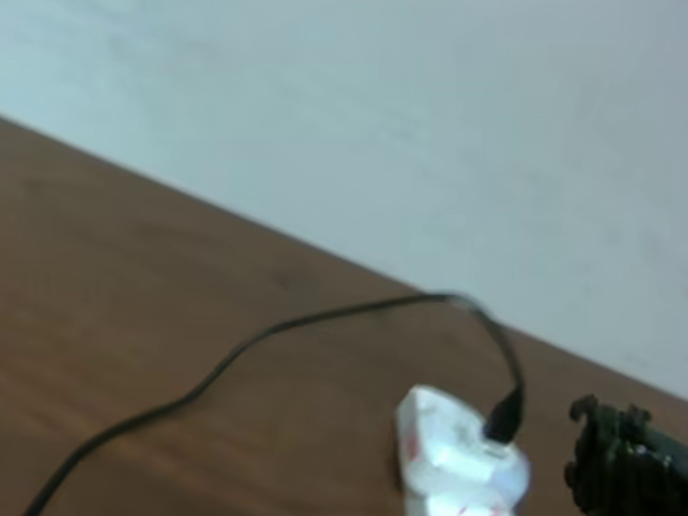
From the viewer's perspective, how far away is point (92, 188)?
540mm

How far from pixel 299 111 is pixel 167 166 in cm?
14.7

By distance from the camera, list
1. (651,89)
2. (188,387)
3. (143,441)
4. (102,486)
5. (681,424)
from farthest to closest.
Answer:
(681,424) → (651,89) → (188,387) → (143,441) → (102,486)

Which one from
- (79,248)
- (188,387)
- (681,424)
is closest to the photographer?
(188,387)

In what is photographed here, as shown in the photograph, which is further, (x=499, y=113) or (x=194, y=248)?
(x=499, y=113)

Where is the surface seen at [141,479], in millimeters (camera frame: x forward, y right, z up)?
(310, -107, -117)

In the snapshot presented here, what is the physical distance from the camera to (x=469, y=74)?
565mm

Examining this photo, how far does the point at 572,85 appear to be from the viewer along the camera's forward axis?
56.8 centimetres

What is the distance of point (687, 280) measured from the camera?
65.0 centimetres

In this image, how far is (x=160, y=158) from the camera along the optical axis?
1.984 ft

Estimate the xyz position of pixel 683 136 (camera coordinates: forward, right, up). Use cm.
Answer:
(58.6, 29.7, 10.8)

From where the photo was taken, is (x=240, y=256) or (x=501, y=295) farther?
(x=501, y=295)

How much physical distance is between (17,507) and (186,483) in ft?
0.286

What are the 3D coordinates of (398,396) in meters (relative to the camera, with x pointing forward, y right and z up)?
(0.470, 0.039, -0.105)

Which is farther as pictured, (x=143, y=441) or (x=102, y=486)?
(x=143, y=441)

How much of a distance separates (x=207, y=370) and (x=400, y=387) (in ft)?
0.516

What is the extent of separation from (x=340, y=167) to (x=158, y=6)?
0.228 metres

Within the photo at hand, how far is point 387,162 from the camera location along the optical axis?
23.73 inches

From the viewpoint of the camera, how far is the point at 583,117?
1.903ft

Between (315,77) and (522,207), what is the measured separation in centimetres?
23.5

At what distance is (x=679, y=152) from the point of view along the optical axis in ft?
1.946

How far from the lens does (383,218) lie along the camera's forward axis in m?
0.629

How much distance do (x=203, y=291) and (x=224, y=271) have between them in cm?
4.4
